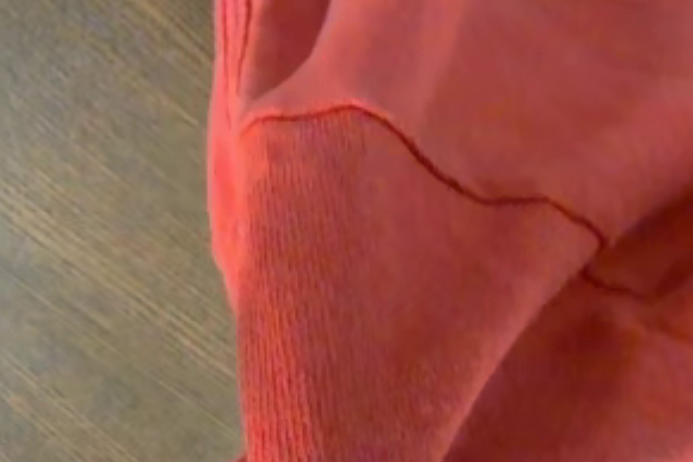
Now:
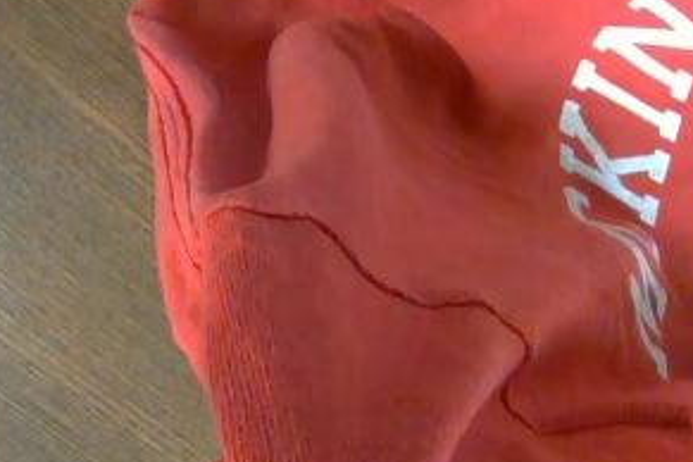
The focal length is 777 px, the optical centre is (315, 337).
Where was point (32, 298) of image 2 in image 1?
[70, 195]
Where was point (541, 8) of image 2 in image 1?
out of view
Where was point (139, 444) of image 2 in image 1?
[181, 349]
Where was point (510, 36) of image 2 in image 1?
out of view
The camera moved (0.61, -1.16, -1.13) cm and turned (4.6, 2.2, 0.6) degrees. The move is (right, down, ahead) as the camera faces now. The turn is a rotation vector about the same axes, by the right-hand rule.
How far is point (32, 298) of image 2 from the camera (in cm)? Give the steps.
In image 1: (70, 195)
Lens distortion: small
Without the rotation = (70, 195) rotated by (-4.6, -2.2, -0.6) degrees = (39, 260)
Disparity in y = 260 − 298 = -38 px
Pixels from centre = 260 − 337 = -77 px
Depth = (focal length × move down − pixels from centre × move ahead) / disparity = (777 × (-1.16) − (-77) × (-1.13)) / (-38) = (-901.32 − 87.01) / (-38) = -988.33 / (-38) = 26.0 cm
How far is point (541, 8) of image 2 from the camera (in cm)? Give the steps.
In image 1: out of view, so can't triangulate
Depth ≈ 21.8 cm
